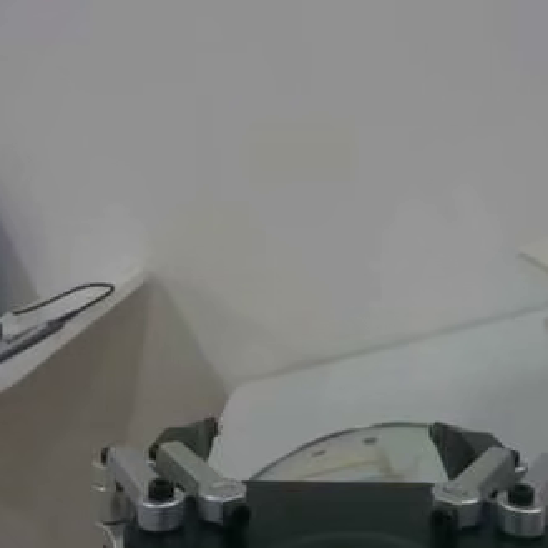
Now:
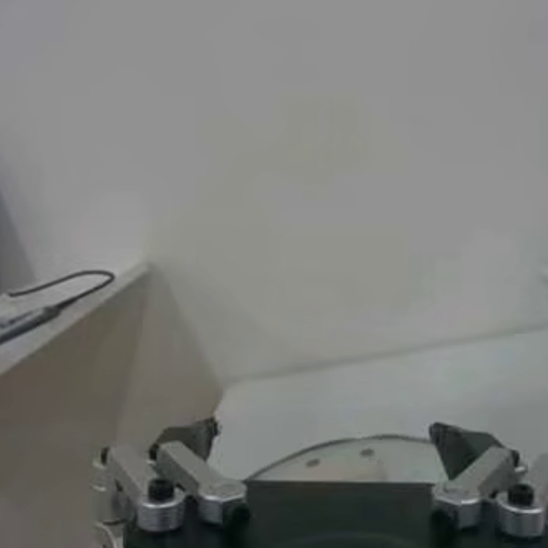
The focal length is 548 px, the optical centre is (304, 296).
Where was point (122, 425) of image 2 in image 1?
[132, 434]
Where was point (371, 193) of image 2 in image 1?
[359, 188]
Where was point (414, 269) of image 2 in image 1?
[407, 260]
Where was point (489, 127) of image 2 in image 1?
[470, 115]
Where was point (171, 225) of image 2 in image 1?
[167, 233]
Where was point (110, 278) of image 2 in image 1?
[110, 289]
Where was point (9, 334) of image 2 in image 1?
[15, 349]
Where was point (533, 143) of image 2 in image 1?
[515, 128]
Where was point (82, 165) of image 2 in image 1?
[75, 181]
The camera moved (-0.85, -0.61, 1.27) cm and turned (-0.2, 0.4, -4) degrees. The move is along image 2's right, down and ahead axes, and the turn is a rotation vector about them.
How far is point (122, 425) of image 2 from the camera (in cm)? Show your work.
In image 1: (132, 434)
Lens distortion: small
Corrected for the turn = (132, 434) rotated by (0.2, -0.4, 4) degrees = (119, 420)
Shift in y = 420 − 425 = -5 px, too small to triangulate
Depth by eye ≈ 84.7 cm
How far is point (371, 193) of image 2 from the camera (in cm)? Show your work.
In image 1: (359, 188)
Lens distortion: small
Corrected for the turn = (359, 188) rotated by (0.2, -0.4, 4) degrees = (363, 190)
Shift in x = 363 − 371 = -8 px, too small to triangulate
Depth by eye ≈ 69.7 cm
